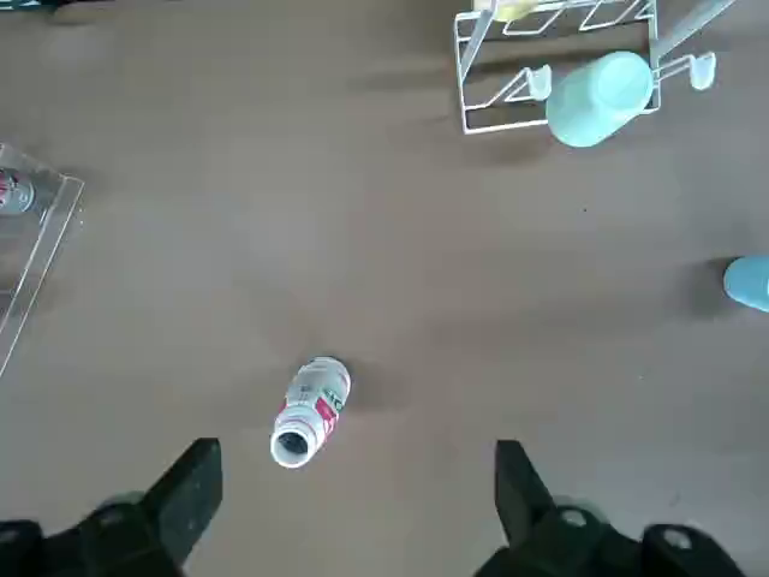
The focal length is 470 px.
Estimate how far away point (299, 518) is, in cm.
61.4
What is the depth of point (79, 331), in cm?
58.8
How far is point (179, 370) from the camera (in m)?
0.593
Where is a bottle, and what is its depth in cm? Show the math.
Position in the image: (319, 390)
Edge pixels: (285, 402), (336, 424)
Size in the image = √((336 - 285)² + (424 - 402)²) = 56 px
Actual size ≈ 5.4 cm
Distance = focal length · actual size / size in the image = 470 · 5.4 / 56 = 45.3 cm
